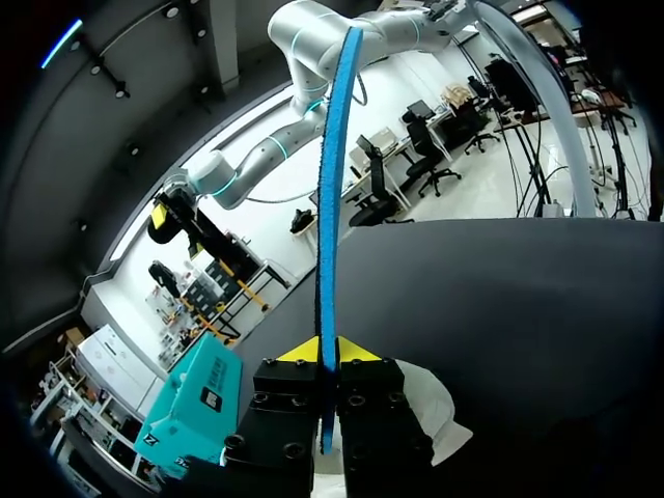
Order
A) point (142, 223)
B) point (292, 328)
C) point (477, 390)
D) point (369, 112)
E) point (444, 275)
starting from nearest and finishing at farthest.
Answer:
point (477, 390) < point (444, 275) < point (292, 328) < point (142, 223) < point (369, 112)

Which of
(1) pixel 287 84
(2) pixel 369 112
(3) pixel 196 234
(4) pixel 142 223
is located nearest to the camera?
(3) pixel 196 234

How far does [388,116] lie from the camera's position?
3.351 metres

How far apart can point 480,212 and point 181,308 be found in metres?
3.955

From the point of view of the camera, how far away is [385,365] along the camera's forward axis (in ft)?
0.259

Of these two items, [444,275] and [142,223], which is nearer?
[444,275]

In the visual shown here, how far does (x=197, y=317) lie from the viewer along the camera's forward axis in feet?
7.970

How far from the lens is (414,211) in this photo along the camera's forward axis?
2721 mm

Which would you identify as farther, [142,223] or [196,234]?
[142,223]

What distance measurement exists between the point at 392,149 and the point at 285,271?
8.177ft

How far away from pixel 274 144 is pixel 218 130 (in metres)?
2.657

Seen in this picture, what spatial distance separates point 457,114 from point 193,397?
397.8 cm

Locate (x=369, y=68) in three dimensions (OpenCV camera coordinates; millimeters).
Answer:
(799, -3704, 3151)

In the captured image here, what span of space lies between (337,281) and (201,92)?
131.95 inches

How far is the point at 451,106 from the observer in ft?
7.710

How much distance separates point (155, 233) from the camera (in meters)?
0.356

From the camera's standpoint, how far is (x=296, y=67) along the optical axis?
0.372 meters

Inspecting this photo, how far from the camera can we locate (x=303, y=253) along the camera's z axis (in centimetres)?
315.5

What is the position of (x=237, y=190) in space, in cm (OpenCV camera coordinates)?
(-25.8, -17.9, 55.4)

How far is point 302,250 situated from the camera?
10.322ft

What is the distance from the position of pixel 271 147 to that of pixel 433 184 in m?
2.922

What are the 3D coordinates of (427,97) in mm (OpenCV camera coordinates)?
(2133, -3428, 3498)
